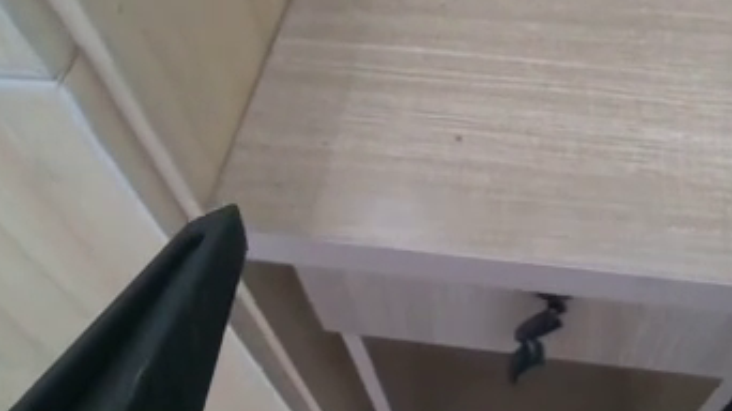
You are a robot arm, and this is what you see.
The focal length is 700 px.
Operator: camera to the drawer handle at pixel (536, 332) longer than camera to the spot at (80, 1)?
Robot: Yes
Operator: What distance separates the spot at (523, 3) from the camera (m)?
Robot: 0.379 m or so.
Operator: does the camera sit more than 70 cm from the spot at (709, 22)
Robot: No
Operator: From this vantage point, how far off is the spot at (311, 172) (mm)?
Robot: That's 333 mm.
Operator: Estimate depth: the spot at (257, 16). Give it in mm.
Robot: Somewhere near 364 mm.
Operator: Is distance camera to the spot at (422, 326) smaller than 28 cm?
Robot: No
